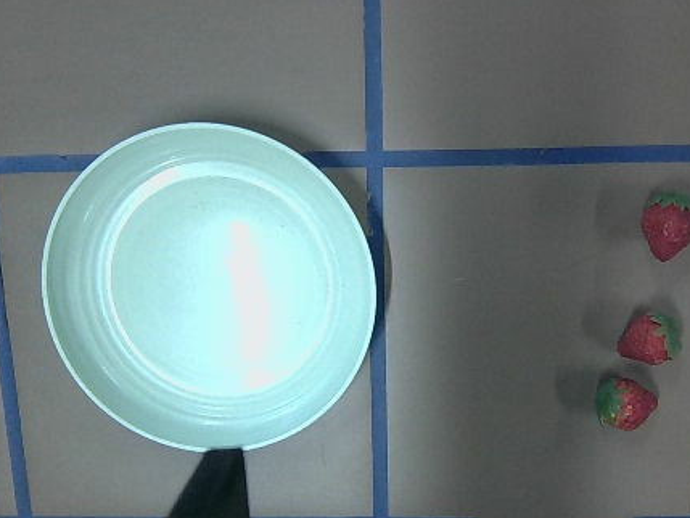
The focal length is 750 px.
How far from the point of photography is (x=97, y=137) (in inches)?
18.47

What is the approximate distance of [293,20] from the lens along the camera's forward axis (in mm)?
443

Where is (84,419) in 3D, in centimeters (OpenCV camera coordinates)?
(-16.8, 10.4, 50.2)

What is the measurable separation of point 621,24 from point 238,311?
282mm

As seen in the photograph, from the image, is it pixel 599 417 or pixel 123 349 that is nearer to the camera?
pixel 599 417

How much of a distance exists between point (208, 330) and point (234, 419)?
0.058 meters

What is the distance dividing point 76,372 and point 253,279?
0.121 meters

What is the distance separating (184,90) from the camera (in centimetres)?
45.8

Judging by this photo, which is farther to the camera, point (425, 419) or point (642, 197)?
point (425, 419)

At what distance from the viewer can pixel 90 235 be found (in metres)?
0.466

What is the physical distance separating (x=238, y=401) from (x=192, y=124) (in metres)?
0.171

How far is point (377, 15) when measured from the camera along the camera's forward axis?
43.7 centimetres

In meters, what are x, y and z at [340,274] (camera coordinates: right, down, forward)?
(-0.003, 0.009, 0.453)

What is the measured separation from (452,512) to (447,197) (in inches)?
8.10

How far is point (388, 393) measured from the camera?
1.555 feet

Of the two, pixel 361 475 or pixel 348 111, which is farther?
pixel 361 475

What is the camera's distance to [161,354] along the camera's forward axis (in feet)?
1.577

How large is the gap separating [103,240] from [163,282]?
1.67 inches

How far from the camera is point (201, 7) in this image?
44.9 cm

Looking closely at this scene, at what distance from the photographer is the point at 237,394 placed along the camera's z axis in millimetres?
479

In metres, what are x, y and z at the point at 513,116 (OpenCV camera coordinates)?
(0.099, -0.083, 0.437)
